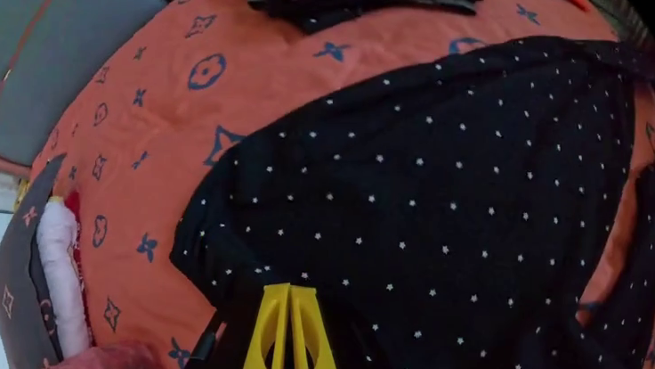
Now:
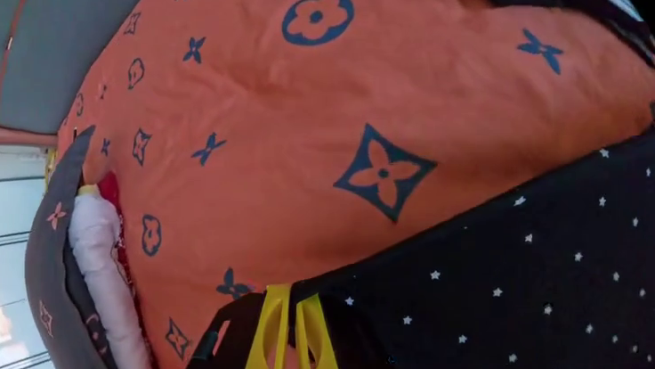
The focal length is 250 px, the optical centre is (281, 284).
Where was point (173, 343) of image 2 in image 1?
[109, 318]
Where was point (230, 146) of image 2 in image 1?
[153, 156]
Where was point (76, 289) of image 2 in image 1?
[37, 275]
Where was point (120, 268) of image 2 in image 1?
[74, 264]
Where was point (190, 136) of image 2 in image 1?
[132, 155]
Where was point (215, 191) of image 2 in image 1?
[142, 185]
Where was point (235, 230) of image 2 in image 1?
[151, 207]
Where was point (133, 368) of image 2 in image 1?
[75, 348]
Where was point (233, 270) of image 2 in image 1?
[148, 235]
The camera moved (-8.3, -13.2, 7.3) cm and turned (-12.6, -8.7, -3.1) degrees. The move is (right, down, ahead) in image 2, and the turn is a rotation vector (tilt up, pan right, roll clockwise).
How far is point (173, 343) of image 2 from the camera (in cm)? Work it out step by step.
Match in image 1: (109, 318)
Lens distortion: too large to triangulate
Depth: about 34.9 cm
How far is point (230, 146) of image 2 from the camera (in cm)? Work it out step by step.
Match in image 1: (153, 156)
Lens distortion: too large to triangulate
Depth: about 21.7 cm
